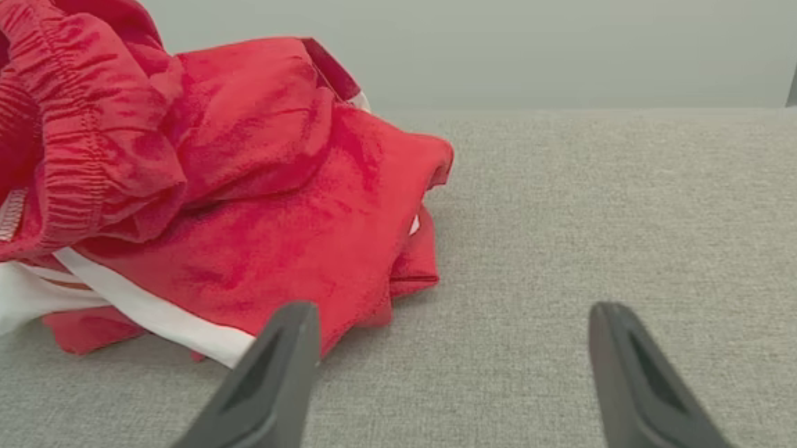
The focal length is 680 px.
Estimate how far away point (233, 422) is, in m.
0.08
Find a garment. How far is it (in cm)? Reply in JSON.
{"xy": [183, 192], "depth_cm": 25.4}
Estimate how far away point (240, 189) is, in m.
0.29
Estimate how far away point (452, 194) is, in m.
0.39
